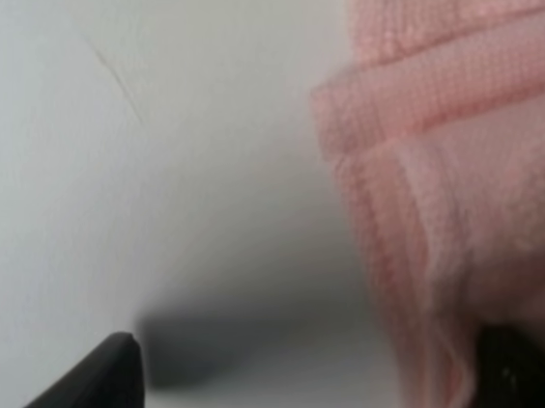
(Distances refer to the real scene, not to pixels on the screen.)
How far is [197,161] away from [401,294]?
45 mm

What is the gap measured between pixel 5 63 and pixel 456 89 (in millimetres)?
76

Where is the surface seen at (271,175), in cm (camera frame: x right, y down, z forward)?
(0.0, -0.5, 10.5)

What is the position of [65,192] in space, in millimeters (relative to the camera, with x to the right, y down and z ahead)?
(-38, -2, 108)

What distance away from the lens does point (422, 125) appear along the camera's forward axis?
101 millimetres

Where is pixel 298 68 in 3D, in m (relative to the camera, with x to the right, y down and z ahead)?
(0.004, -0.023, 0.099)

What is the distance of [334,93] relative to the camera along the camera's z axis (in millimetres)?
100

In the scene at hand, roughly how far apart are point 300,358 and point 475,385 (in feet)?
0.111

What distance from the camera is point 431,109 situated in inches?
3.91

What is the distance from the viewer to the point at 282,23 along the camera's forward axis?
0.097 meters

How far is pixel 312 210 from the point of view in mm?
108

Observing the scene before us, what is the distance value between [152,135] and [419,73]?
0.047 m

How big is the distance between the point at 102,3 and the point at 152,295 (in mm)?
53

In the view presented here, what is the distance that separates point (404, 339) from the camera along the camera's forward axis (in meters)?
0.115

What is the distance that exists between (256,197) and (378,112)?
2.6 cm

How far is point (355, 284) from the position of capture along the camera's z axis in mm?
112

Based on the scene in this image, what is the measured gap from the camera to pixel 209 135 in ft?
0.336

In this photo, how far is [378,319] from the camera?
11.5 cm
